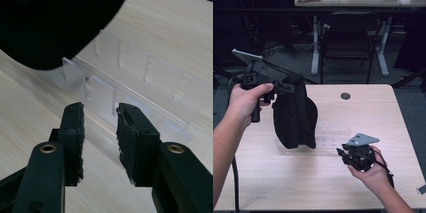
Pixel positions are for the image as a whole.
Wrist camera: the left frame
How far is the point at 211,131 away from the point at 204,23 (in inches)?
9.35

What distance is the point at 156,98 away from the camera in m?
0.249

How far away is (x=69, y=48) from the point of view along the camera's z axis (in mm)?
201

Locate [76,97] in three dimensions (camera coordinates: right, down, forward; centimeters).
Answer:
(-3.8, -1.1, 24.3)

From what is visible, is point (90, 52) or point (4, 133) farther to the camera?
point (90, 52)

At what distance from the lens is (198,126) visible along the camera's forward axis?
9.77 inches

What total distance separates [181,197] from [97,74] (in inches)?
9.16

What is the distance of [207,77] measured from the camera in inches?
11.74

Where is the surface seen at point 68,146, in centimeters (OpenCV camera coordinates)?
(-1.5, 1.6, 7.5)

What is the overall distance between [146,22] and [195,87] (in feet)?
0.705

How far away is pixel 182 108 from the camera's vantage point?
23.4 centimetres

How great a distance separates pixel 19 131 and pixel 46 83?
7.7cm

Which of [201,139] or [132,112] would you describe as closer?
[132,112]

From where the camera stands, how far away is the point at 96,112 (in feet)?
0.767

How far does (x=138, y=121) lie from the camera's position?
0.278ft

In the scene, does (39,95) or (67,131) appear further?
(39,95)

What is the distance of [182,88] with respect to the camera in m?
0.227
